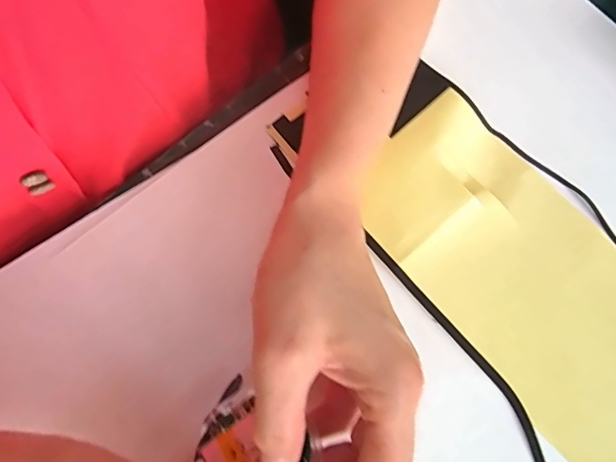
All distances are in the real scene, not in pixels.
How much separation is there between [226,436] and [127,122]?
6.33 inches

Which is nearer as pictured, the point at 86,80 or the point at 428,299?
the point at 86,80

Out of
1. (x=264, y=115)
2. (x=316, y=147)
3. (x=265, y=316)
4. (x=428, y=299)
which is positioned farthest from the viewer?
(x=264, y=115)

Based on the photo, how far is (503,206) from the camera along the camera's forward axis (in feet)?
0.92

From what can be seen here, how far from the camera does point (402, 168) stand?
11.06 inches

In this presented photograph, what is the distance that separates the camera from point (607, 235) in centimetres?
28.1

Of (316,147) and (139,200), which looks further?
(139,200)

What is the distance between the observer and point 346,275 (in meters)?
0.21

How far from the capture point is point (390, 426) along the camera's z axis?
0.20 metres

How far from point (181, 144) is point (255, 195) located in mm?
56

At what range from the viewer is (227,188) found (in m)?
0.30

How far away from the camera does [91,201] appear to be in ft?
0.99

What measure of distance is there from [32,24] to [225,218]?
14.2 centimetres

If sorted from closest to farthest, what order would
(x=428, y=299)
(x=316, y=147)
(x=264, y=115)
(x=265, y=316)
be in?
1. (x=265, y=316)
2. (x=316, y=147)
3. (x=428, y=299)
4. (x=264, y=115)

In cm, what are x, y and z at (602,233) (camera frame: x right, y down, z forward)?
(17.3, 0.1, 28.1)

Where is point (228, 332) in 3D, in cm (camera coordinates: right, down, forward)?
(-4.4, 5.6, 28.2)

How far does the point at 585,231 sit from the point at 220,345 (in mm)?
219

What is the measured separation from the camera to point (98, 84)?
8.89 inches

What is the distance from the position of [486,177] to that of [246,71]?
0.19 m

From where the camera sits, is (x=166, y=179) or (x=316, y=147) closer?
(x=316, y=147)

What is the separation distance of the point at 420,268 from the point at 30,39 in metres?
0.21

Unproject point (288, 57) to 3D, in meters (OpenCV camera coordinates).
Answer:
(-0.013, -0.115, 0.317)

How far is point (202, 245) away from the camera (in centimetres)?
29.5
